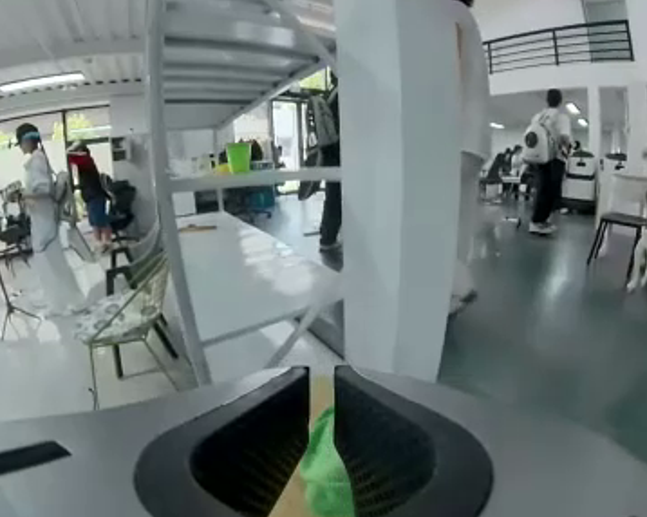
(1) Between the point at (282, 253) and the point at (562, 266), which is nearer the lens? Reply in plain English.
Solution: The point at (282, 253), it seems.
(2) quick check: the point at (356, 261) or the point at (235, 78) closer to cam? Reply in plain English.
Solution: The closer one is the point at (356, 261).
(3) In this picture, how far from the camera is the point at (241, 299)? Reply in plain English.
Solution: Roughly 90.3cm from the viewpoint.
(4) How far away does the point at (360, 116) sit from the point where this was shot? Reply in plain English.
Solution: That's 60.7cm.
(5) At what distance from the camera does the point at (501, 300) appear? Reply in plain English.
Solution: About 154.8cm from the camera.
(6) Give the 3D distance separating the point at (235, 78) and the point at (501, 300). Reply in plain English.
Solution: Somewhere around 191.7cm.
